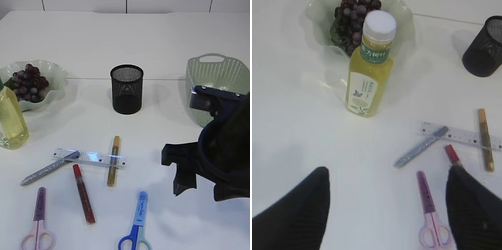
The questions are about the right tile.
1. How do I get my jaws over to the pink scissors @ column 431, row 213? Need all three directions. Use a full sentence.
The move that takes the tool tip to the pink scissors @ column 431, row 213, in its own frame, is 0.07 meters to the right, 0.22 meters down and 0.23 meters forward.
